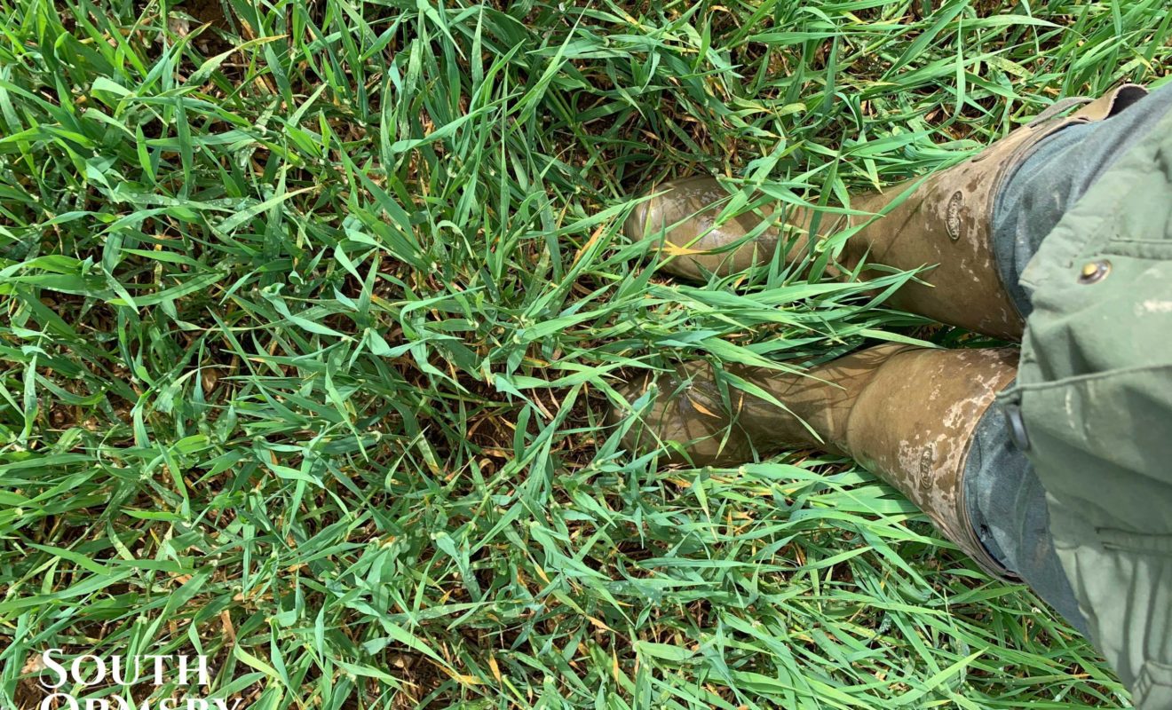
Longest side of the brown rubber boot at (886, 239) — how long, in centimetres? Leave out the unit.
36.0
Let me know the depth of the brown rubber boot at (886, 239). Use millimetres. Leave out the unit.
684
